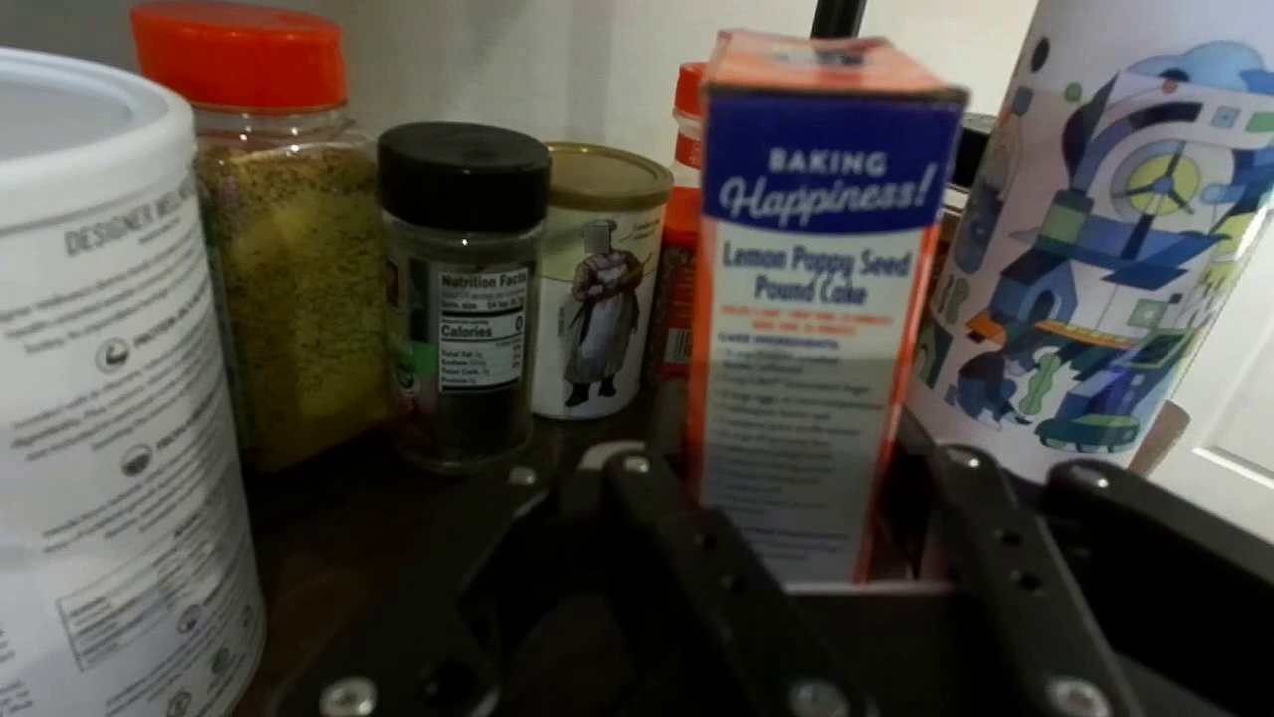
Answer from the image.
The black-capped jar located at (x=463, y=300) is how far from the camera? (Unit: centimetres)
23.5 cm

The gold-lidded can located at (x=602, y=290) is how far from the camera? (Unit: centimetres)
28.4 cm

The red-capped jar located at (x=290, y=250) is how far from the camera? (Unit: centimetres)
22.5 cm

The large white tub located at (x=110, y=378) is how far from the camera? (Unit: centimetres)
12.4 cm

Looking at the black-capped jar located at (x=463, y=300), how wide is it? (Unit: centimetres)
5.0 cm

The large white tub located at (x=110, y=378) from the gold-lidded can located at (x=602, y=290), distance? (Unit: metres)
0.180 m

